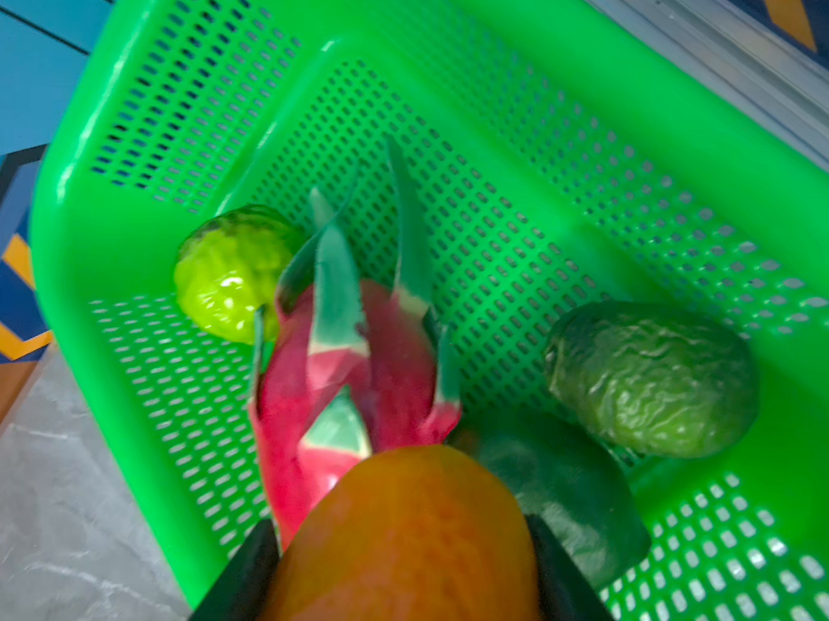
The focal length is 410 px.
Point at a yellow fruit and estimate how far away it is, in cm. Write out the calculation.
Location: (236, 255)
Edges: (200, 327), (262, 206)
Size in the image = √((262 − 200)² + (327 − 206)²) = 136 px
Physical size ≈ 7.0 cm
Depth = focal length × physical size / size in the image = 410 × 7.0 / 136 = 21.1 cm
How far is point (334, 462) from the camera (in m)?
0.149
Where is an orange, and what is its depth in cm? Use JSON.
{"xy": [402, 593], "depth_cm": 6.6}
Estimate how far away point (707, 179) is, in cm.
11.4
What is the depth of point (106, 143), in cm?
23.6
